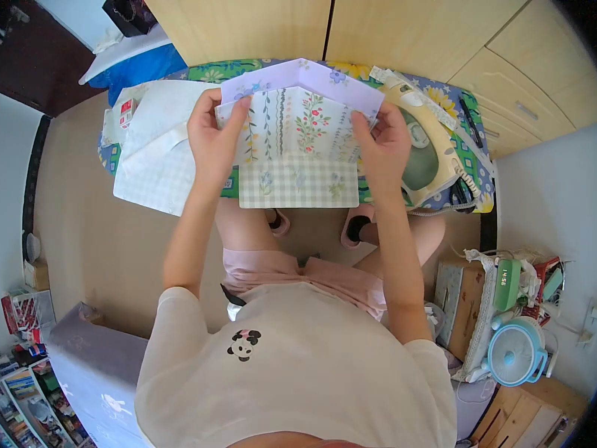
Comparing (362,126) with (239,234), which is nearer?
(362,126)

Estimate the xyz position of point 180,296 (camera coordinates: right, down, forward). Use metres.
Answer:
(-0.175, 0.108, 0.299)

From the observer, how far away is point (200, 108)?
0.21 meters

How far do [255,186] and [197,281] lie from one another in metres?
0.18

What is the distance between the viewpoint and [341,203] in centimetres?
38.7

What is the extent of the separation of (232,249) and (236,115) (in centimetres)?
32.6

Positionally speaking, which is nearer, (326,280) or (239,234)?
(239,234)

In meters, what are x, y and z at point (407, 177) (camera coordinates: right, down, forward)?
(0.187, -0.080, 0.357)

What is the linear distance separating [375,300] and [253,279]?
0.29 m

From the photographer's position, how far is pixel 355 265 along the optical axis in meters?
0.59

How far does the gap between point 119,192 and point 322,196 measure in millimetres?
396

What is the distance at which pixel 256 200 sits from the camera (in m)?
0.38

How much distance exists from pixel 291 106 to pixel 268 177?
0.459 ft

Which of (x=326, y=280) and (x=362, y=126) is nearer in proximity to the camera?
(x=362, y=126)

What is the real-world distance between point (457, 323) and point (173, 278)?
3.002 feet

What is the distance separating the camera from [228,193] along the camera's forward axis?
0.38 metres

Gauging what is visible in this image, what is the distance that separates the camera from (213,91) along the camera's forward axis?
0.669 feet

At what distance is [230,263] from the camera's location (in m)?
0.49

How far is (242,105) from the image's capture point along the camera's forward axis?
221 mm

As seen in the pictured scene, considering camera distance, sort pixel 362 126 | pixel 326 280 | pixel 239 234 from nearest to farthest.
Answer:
pixel 362 126 < pixel 239 234 < pixel 326 280

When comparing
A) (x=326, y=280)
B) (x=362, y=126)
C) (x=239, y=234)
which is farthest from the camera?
(x=326, y=280)

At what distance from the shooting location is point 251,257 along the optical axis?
0.48 meters

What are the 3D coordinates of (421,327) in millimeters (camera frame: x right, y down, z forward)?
(188, 152, 282)
